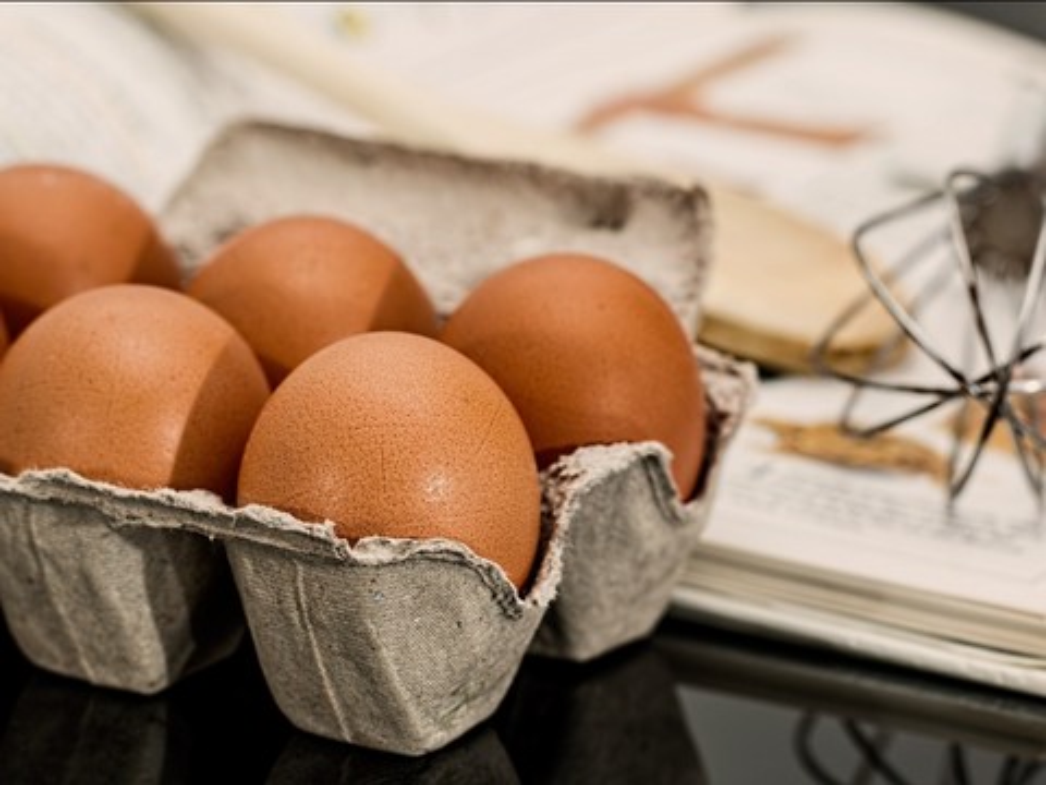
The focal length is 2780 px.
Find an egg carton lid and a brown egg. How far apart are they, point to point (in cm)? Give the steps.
Egg carton lid: at (445, 208), depth ≈ 51.8 cm
Brown egg: at (399, 450), depth ≈ 40.7 cm
Offset in the image plane ≈ 4.3 cm
Depth offset = 51.8 - 40.7 = 11.1 cm
Total distance = √(offset in the image plane² + depth offset²) = √(4.3² + 11.1²) = 11.9 cm
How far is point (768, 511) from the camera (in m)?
0.507
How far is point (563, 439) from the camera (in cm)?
43.8
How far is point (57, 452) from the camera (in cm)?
42.2
